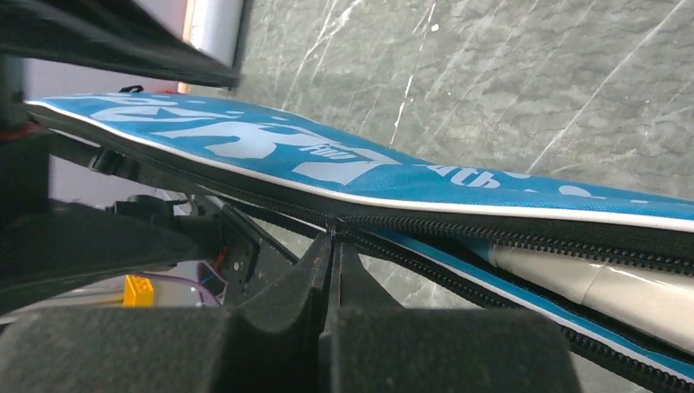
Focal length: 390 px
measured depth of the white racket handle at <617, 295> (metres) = 0.094
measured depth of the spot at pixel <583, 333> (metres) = 0.098
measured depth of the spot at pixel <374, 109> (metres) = 0.365
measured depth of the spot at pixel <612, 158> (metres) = 0.224
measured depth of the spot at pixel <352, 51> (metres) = 0.391
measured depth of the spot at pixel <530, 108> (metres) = 0.260
